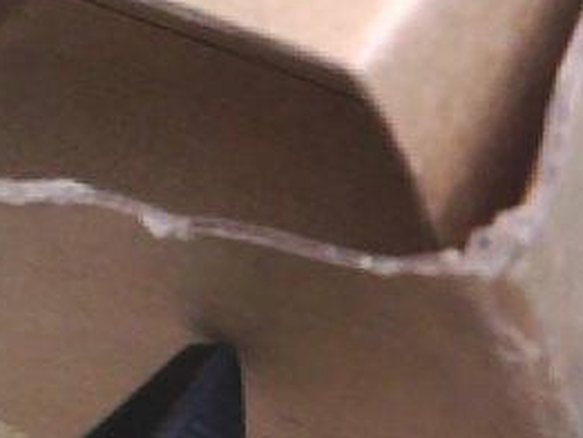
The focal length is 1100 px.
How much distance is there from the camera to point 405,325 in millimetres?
101

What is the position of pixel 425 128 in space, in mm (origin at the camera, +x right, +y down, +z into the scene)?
(11, -8, 92)

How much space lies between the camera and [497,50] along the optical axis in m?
0.10

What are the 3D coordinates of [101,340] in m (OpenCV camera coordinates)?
(-0.024, 0.015, 0.148)

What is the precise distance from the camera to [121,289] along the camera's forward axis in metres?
0.12

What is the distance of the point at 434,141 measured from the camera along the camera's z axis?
94 mm

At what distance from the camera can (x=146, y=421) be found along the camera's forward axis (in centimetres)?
10.3

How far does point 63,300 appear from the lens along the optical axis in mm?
137

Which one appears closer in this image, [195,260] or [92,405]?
[195,260]

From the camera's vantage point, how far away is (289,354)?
121 mm

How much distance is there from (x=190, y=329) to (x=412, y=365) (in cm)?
2.9

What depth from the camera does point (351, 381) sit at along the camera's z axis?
0.12m

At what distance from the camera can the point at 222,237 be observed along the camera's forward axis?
3.94 inches

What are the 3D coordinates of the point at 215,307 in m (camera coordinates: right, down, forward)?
(-0.008, 0.009, 0.116)

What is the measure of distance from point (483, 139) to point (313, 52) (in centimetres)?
2.3

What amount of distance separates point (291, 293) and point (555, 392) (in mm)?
28

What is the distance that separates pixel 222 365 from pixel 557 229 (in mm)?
38

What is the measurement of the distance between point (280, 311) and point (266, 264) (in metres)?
0.01

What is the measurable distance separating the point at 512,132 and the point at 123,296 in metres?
0.05

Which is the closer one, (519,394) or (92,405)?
(519,394)
